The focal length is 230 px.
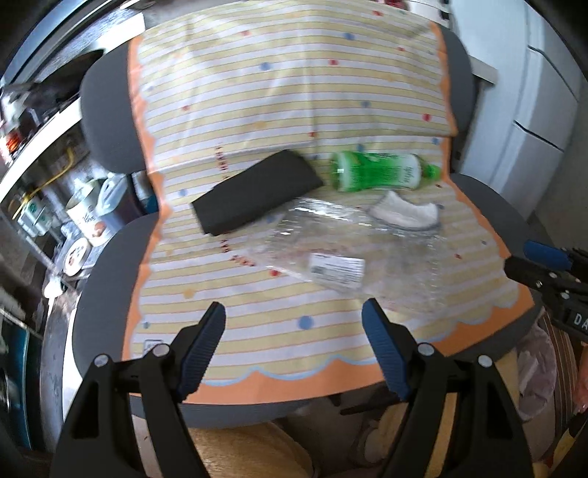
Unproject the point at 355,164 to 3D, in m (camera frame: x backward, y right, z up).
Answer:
(-0.316, 0.094, 0.126)

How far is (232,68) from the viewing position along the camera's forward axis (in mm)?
248

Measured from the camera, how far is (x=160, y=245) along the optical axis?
31.8 centimetres

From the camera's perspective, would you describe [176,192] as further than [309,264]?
Yes

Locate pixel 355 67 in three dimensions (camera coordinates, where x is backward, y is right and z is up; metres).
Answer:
(-0.249, 0.094, 0.269)

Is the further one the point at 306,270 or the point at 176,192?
the point at 176,192

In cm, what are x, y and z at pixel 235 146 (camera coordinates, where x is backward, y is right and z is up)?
(-33.1, -9.3, 16.4)

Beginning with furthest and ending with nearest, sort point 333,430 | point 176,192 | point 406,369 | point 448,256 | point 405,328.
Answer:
point 333,430 → point 176,192 → point 448,256 → point 405,328 → point 406,369

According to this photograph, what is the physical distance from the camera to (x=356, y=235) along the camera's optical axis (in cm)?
29.0

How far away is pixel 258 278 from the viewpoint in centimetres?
26.1

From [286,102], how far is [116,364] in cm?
35.0

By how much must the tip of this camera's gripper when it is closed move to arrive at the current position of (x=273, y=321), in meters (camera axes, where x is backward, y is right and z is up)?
(-0.093, -0.019, -0.041)

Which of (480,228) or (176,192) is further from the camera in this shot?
(176,192)

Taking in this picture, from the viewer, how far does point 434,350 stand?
0.07 m

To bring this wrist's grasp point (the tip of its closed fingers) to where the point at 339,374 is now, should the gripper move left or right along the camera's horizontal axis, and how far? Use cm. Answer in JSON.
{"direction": "right", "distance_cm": 4.3}

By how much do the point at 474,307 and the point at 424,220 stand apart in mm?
140

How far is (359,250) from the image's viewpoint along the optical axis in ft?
0.89

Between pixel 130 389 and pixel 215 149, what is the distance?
1.161ft

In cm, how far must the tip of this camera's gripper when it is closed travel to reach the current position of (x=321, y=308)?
10.4

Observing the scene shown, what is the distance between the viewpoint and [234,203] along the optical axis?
0.29m

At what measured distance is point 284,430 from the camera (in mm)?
452

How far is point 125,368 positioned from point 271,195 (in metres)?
0.26

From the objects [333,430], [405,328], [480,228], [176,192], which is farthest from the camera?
[333,430]

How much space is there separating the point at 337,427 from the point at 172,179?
28.59 inches

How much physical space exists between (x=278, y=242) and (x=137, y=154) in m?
0.31

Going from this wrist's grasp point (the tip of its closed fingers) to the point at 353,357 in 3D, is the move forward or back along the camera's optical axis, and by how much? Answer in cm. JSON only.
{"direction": "forward", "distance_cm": 6.3}

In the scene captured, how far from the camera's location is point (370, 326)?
0.333 ft
